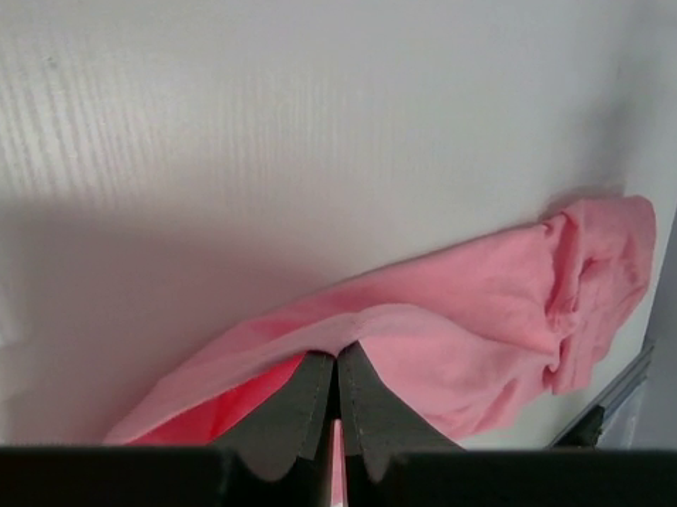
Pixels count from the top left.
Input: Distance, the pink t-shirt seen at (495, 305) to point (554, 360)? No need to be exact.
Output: ~124 mm
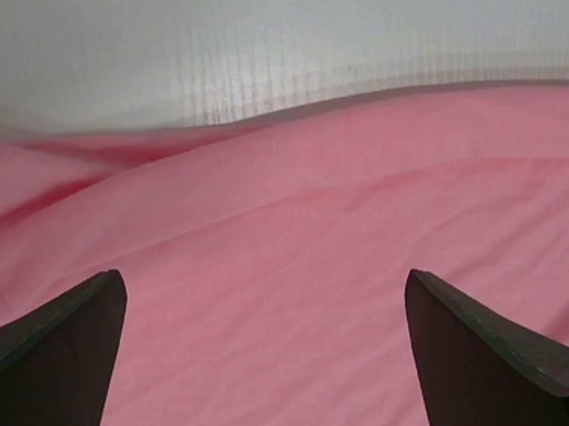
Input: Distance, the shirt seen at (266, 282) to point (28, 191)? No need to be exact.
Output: ~105 mm
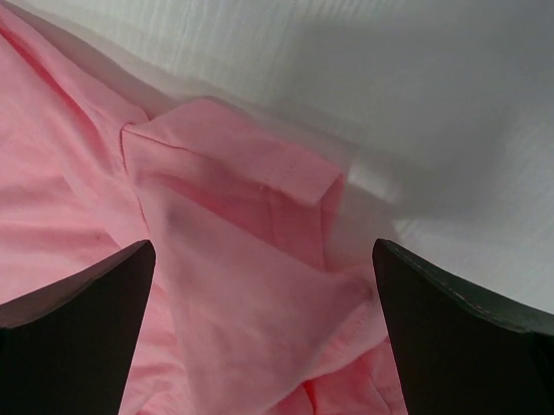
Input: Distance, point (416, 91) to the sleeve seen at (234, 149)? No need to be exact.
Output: ~69 mm
